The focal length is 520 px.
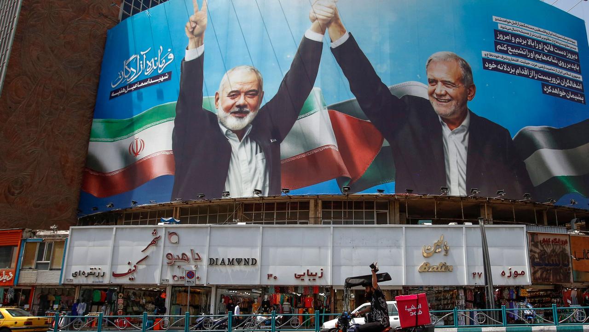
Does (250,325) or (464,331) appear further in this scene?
(250,325)

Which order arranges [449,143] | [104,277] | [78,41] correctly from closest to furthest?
[104,277] → [449,143] → [78,41]

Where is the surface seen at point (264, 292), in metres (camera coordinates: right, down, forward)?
(-1.49, 6.24, 25.64)

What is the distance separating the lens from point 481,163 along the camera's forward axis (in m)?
32.3

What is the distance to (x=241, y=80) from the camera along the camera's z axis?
115 feet

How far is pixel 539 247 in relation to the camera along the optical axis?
83.0 feet

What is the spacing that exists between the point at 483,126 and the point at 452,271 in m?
12.2

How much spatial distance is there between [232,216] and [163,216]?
5943 mm

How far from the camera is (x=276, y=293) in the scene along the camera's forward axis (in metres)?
25.5

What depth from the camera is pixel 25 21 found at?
3841 centimetres

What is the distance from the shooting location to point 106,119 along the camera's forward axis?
134ft

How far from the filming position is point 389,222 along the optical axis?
31.0 metres

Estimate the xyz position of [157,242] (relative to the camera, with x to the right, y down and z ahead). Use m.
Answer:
(-6.94, 3.86, 26.33)

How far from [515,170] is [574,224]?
4.58 metres

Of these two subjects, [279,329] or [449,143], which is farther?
[449,143]

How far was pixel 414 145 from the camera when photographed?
32281mm

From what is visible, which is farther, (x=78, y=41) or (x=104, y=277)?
(x=78, y=41)

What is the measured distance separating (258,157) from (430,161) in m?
10.7

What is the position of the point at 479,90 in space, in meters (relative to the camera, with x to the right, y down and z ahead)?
(12.07, -4.93, 33.81)

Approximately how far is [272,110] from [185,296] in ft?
43.4

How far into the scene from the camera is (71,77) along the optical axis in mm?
41062

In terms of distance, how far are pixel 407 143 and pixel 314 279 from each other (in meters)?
11.8

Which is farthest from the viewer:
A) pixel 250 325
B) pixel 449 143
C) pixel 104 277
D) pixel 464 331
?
pixel 449 143
